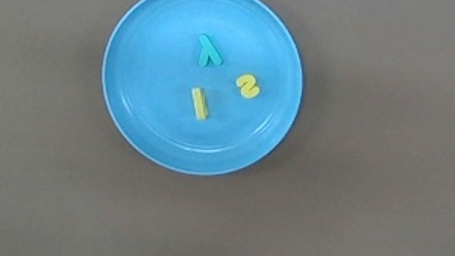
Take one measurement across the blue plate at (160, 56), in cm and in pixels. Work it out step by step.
Physical size ≈ 19.8 cm
Edge pixels: (103, 78), (302, 78)
Apparent size = 302 - 103 = 199 px
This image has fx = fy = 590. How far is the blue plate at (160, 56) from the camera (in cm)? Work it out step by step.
Distance = focal length · physical size / apparent size = 590 · 19.8 / 199 = 58.7 cm
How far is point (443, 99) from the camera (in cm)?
61.2
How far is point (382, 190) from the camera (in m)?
0.633
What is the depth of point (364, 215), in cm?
63.9
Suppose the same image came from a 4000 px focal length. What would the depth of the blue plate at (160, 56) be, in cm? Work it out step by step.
Distance = focal length · physical size / apparent size = 4000 · 19.8 / 199 = 398.0 cm
